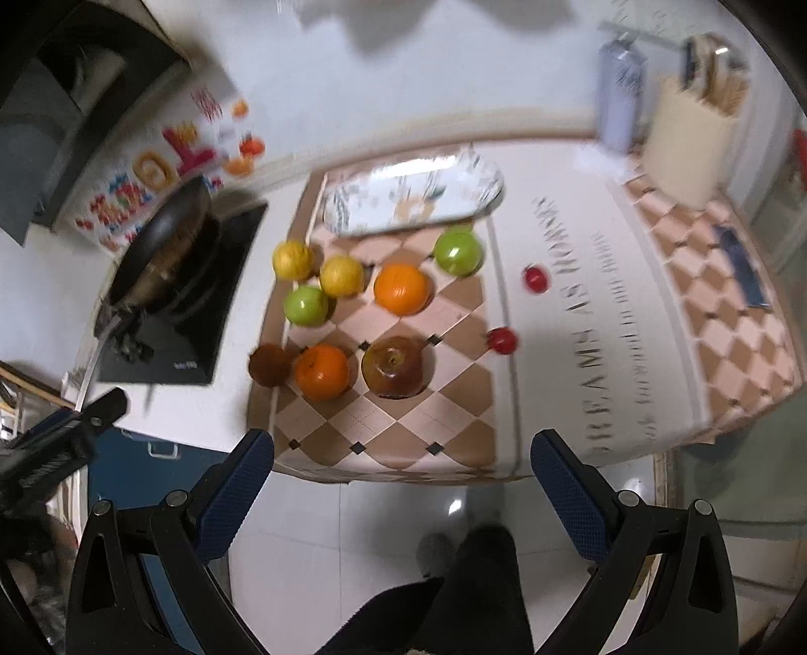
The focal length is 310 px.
Measure the width of the dark apple located at (394, 367) from the image. I need it in centimetres. No need to be exact. Digits only. 6
distance from camera to the dark apple located at (394, 367)? I need it in centimetres. No need to be exact. Digits only. 29
